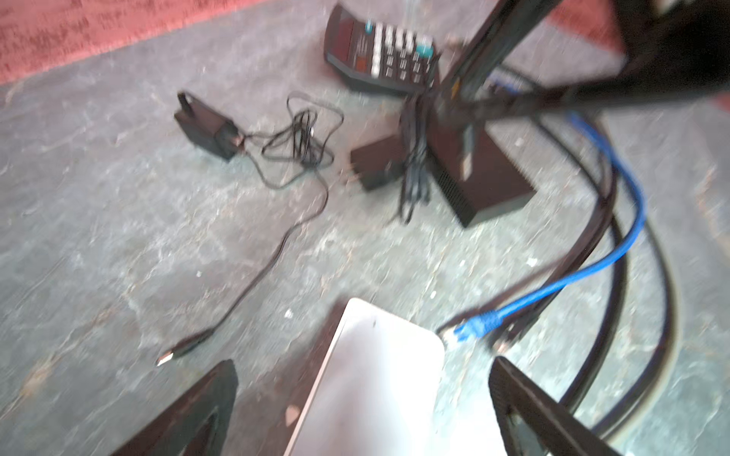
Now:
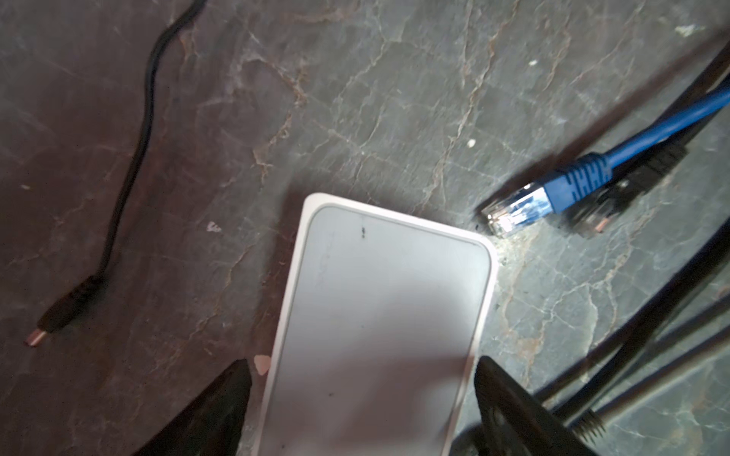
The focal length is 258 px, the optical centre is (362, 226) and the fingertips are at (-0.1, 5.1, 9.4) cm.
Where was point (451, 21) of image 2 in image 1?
[423, 239]
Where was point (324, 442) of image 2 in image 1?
out of view
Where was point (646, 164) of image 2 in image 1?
[520, 319]
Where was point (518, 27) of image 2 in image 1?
[453, 247]
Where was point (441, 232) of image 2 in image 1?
[417, 328]
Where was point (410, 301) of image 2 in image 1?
[396, 367]
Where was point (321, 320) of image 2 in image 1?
[344, 370]
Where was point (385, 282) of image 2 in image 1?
[385, 351]
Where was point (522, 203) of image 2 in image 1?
[460, 329]
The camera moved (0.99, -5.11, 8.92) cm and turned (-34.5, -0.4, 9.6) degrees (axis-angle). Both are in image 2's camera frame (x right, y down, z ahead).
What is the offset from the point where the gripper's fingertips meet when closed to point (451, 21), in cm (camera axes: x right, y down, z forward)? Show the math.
Same point in image 1: (423, 239)
Lens distortion: small, but non-square pixels can throw off triangulation
Estimated depth ≈ 10.3 cm
Right of the camera ≈ 3.6 cm
Down from the camera ≈ -7.7 cm
Offset = (right, down, depth) - fingertips = (3.6, -7.7, 10.3) - (-0.1, 5.1, 9.4) = (3.7, -12.8, 0.9) cm
Between the fingers? no
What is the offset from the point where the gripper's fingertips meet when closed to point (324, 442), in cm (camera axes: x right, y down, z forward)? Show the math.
Same point in image 1: out of view, so can't triangulate
Estimated depth ≈ 9.3 cm
Right of the camera ≈ -1.4 cm
Down from the camera ≈ 7.3 cm
Offset = (right, down, depth) - fingertips = (-1.4, 7.3, 9.3) - (-0.1, 5.1, 9.4) = (-1.3, 2.2, -0.1) cm
Between the fingers? no
